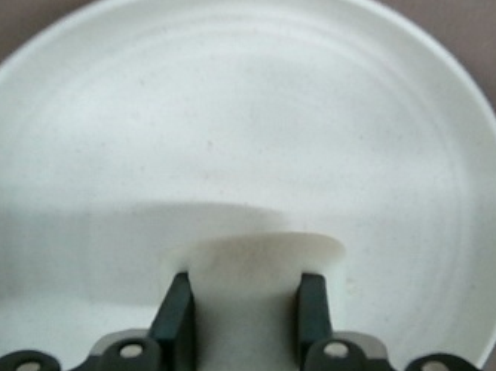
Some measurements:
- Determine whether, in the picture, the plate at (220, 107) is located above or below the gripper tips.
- above
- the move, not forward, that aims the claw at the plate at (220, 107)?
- 1.0cm left, then 6.2cm up
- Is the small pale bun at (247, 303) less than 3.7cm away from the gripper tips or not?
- yes
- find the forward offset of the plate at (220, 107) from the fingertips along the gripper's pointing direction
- 2.7cm
